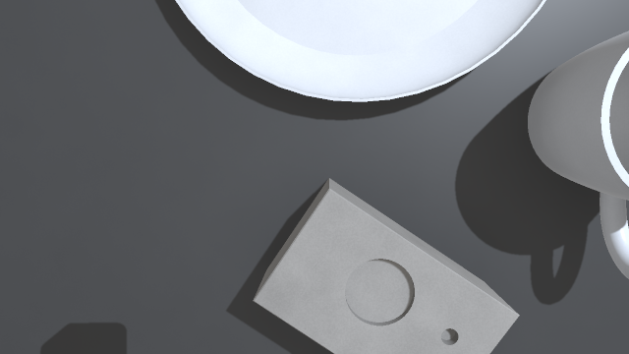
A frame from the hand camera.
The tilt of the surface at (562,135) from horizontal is 87°.
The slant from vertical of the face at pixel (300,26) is 90°.
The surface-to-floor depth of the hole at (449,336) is 4 mm.
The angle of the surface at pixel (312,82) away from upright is 62°.
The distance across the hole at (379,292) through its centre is 29 mm.
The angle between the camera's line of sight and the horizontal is 84°.
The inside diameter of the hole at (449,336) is 7 mm.
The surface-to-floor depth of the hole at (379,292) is 3 mm.
